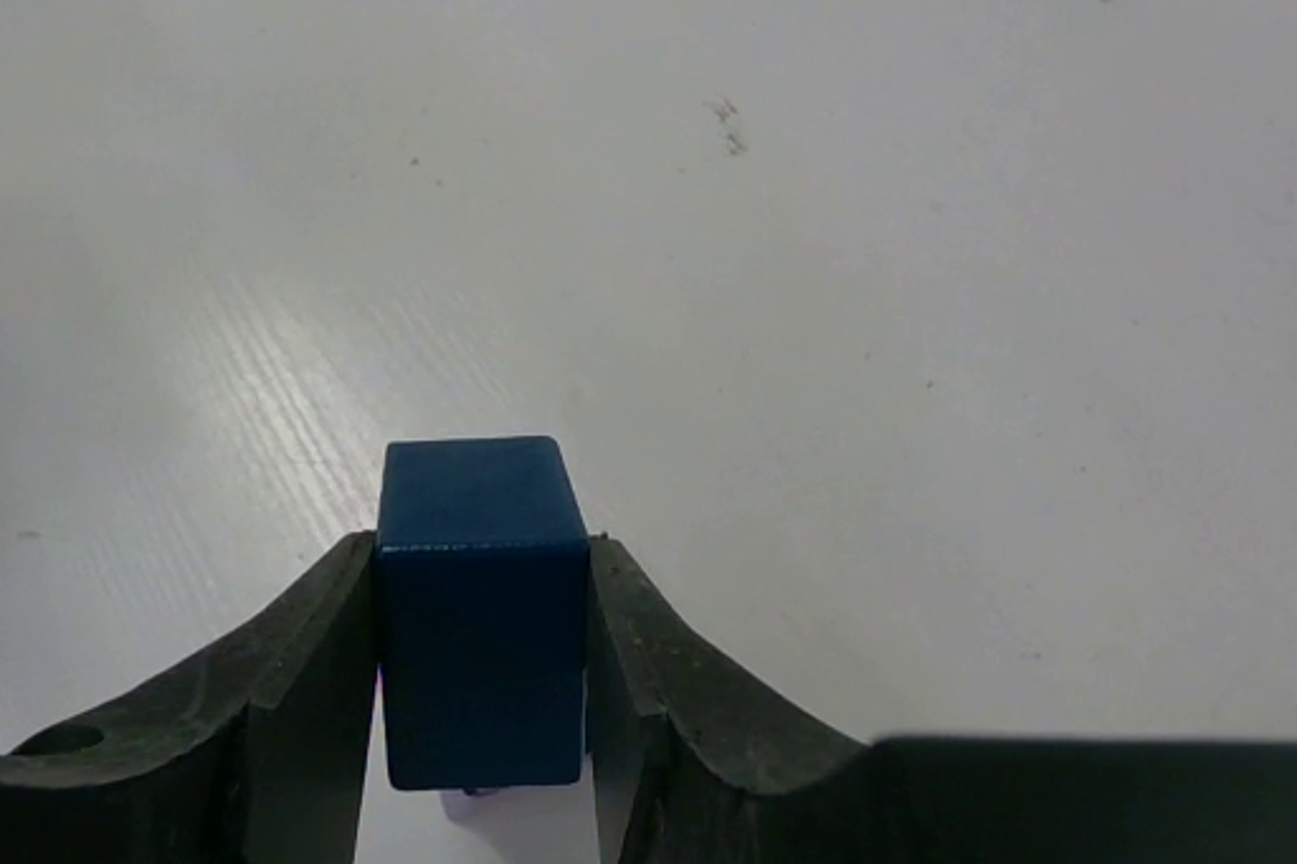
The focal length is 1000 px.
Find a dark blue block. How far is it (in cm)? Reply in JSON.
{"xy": [485, 543], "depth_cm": 13.4}
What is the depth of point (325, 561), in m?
0.13
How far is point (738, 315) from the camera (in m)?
0.33
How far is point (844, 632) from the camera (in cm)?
29.0
